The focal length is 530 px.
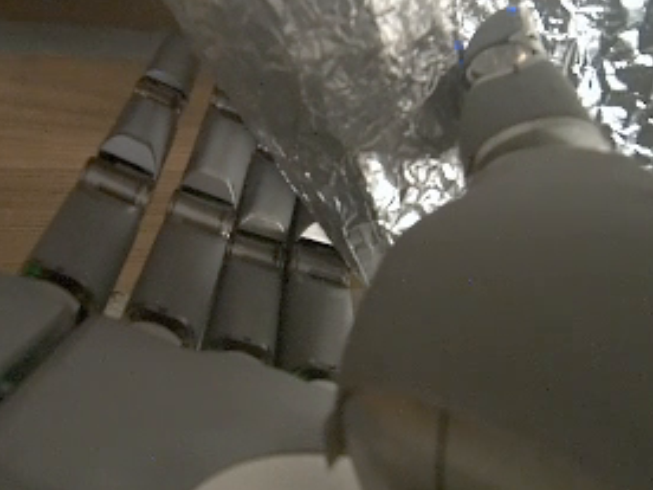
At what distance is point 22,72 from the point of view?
10.03 inches

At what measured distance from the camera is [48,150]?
0.30 m

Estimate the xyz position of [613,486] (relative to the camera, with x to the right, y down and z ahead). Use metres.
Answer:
(0.023, 0.018, 0.046)

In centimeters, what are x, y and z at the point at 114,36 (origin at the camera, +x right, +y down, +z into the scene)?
(-10.7, -9.7, 25.3)

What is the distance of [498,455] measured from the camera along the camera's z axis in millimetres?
49

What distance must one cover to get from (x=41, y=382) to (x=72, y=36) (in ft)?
0.77

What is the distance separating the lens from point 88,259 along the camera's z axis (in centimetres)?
9.3

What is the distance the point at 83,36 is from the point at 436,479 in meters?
0.26

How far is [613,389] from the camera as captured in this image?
0.160ft

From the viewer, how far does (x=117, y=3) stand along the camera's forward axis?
23.9 cm

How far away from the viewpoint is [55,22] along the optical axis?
9.34 inches

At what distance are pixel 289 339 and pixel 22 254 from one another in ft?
1.13

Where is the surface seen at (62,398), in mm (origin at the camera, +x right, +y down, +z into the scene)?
(-32, 17, 61)

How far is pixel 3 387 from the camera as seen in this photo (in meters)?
0.06

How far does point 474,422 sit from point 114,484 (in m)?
0.04

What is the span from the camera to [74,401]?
6.1 cm
